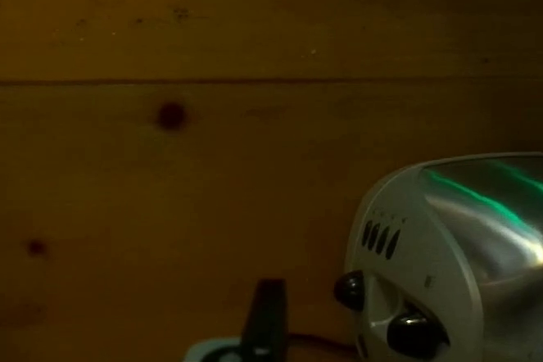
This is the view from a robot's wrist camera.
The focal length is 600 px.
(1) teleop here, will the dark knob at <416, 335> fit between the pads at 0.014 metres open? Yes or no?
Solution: no
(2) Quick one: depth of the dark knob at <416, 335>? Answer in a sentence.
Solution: The estimated depth of the dark knob at <416, 335> from the camera is 0.272 metres.
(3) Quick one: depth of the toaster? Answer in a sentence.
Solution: The toaster is at a depth of 0.273 metres.
